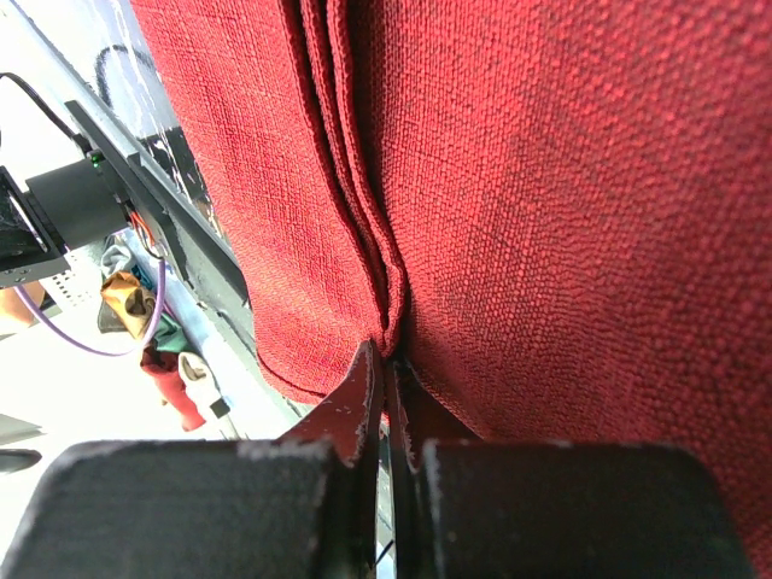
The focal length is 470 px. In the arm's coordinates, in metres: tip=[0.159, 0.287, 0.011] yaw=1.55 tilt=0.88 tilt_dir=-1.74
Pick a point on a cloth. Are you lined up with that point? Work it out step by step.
Cloth: at (553, 165)
Where the gripper would land if lowered straight down: (385, 356)
Offset right in the picture ≈ 0.041 m
Offset up in the picture ≈ 0.082 m
Picture right, in the arm's axes = (cos(yaw), sin(yaw)) = (cos(1.55), sin(1.55)) = (0.021, 1.000)
Picture up, in the arm's axes = (-sin(yaw), cos(yaw)) = (-1.000, 0.021)
Move = offset right · picture right + offset up · picture up = 0.041 · (0.021, 1.000) + 0.082 · (-1.000, 0.021) = (-0.081, 0.043) m
Goal = tip + move = (0.159, 0.287) + (-0.081, 0.043) = (0.078, 0.330) m
Length of the move = √((-0.081)² + 0.043²) = 0.092 m
Lined up (within 0.02 m)? 0.092 ≥ 0.02, so no
